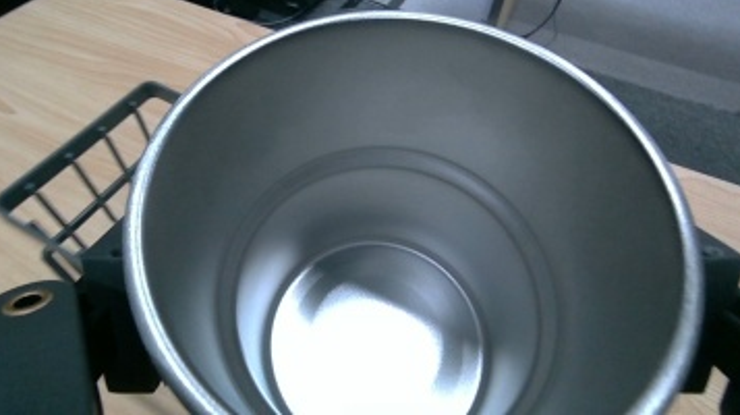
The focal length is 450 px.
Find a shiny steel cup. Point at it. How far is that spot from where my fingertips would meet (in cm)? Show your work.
Where the fingertips would meet: pixel (383, 192), depth: about 11.2 cm
Shiny steel cup: pixel (411, 252), depth: about 10.8 cm
Forward = object depth - fingertip depth = 10.8 - 11.2 = -0.4 cm
Right of the fingertips: about 0.7 cm
Down from the fingertips: about 1.4 cm
Total distance = sqrt(forward^2 + right^2 + down^2) = sqrt((-0.4)^2 + 0.7^2 + 1.4^2) = 1.6 cm
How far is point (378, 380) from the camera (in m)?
0.096
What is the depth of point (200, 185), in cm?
7.4
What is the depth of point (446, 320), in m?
0.100
